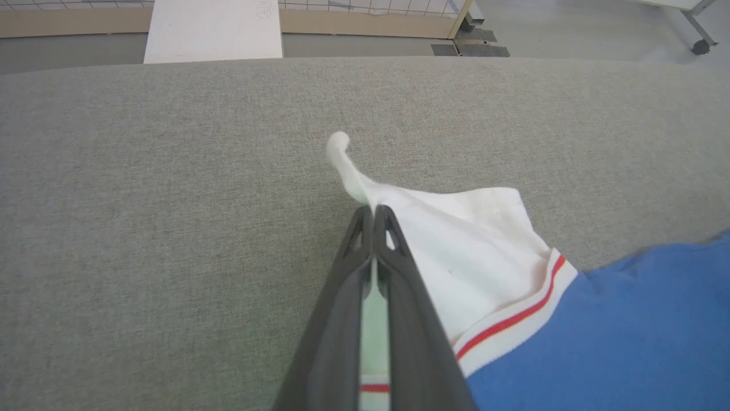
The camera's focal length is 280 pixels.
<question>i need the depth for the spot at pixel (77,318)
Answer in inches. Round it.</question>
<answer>5 inches</answer>
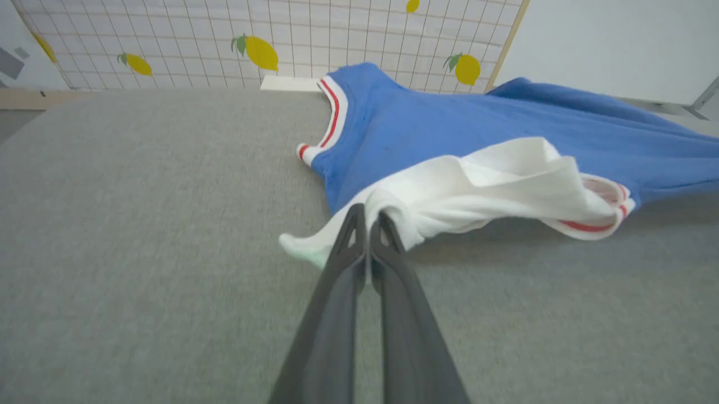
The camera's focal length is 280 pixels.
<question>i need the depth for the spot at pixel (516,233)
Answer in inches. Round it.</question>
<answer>7 inches</answer>
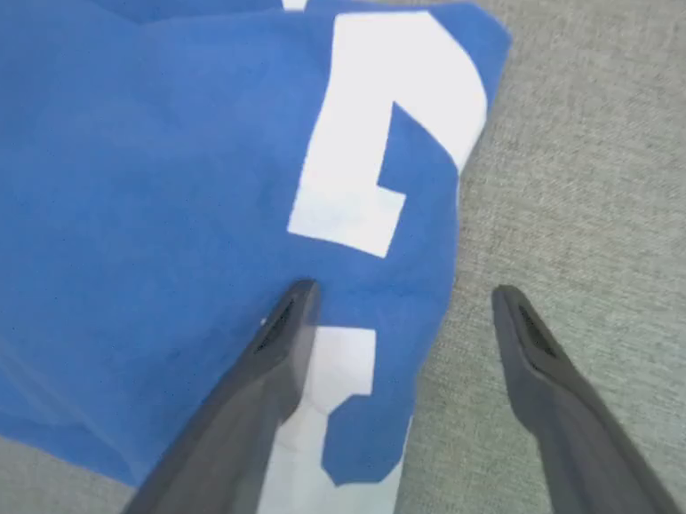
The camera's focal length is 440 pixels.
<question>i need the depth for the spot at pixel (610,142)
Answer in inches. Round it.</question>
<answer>4 inches</answer>
